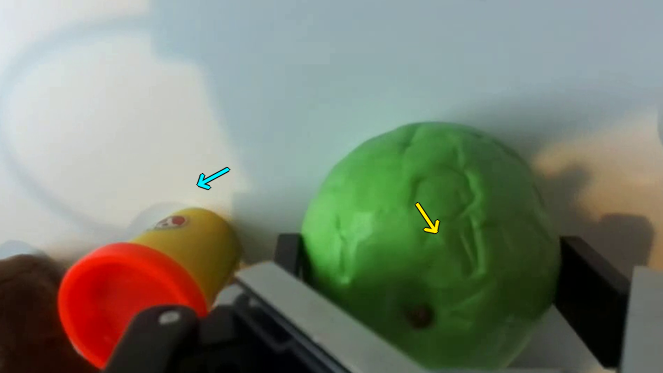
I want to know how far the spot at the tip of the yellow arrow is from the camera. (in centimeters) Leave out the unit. 12.8
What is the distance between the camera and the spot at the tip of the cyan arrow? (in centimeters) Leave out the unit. 21.2
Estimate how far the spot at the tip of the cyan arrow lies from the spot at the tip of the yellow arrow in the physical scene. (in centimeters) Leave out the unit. 11.7
